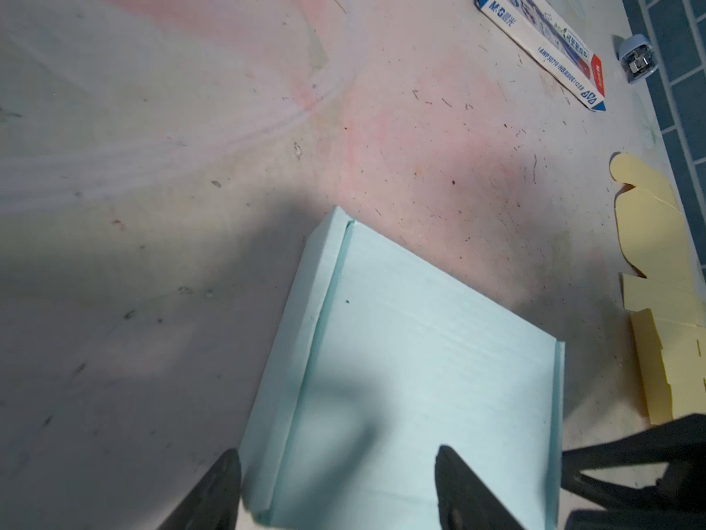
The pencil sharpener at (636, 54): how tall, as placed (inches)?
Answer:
0.9 inches
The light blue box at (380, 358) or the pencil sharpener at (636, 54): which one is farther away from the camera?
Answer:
the pencil sharpener
